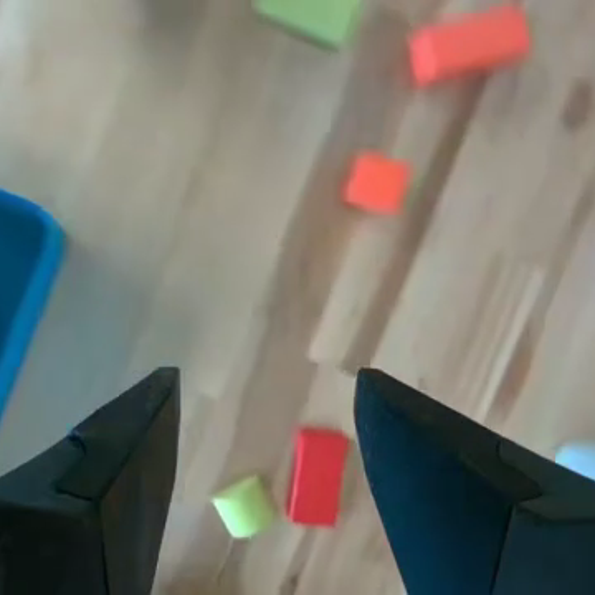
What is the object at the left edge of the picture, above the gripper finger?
Part of a blue container
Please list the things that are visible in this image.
The image shows several red blocks, two green blocks, part of a blue container, a pale blue object at the right edge, and two dark gripper fingers on a wooden surface.
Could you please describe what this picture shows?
The picture shows a slightly blurred view from above of a wooden surface with scattered red and green blocks, a blue container partly visible at the left, and two dark gripper fingers at the bottom.
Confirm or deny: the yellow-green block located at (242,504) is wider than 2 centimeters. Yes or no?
yes
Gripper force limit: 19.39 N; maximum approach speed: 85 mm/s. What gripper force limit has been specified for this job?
The specified gripper force limit is 19.39 N.
